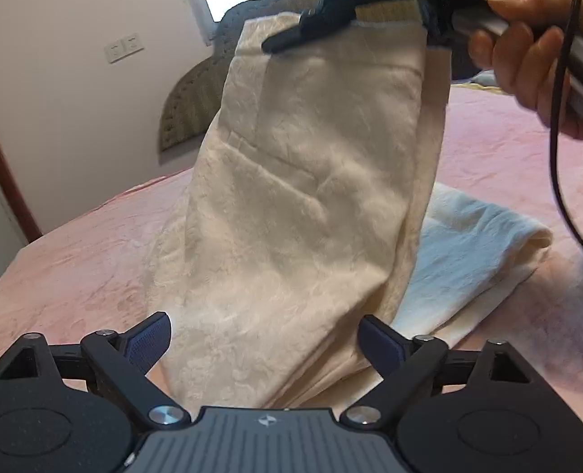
> Determine the additional camera distance of point (167, 29) over point (340, 60). (Unit: metres) Leave out the unit.
1.085
> Can the camera see the pink bed right now? Reply YES or NO.
YES.
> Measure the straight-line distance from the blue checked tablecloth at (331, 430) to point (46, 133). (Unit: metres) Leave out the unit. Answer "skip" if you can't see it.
skip
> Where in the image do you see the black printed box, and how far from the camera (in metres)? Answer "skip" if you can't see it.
skip
> How far does the padded green headboard at (185, 117) sit from point (536, 364)? (Unit: metres) Leave out the unit. Answer "skip" if you can't see it.
1.518
